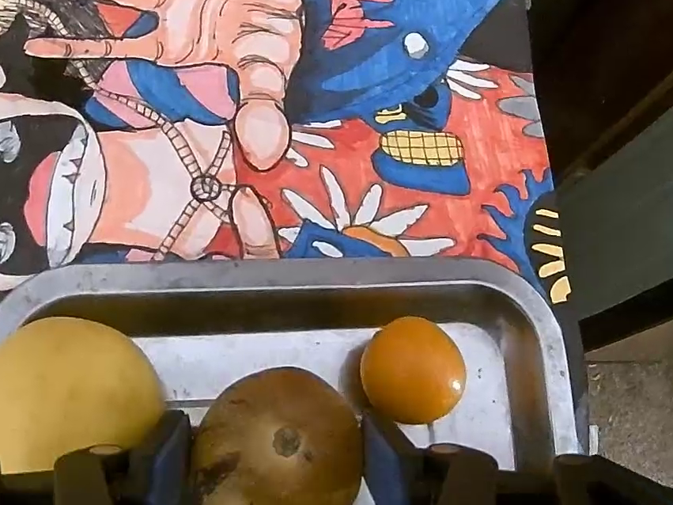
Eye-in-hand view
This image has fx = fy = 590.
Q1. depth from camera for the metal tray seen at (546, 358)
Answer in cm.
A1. 19.5 centimeters.

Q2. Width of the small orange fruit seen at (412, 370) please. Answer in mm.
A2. 33 millimeters.

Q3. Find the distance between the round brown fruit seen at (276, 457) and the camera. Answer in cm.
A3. 13.7 centimeters.

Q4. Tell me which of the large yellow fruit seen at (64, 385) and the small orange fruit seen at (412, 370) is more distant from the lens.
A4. The small orange fruit.

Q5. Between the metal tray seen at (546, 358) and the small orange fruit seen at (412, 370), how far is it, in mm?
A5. 61 millimeters.

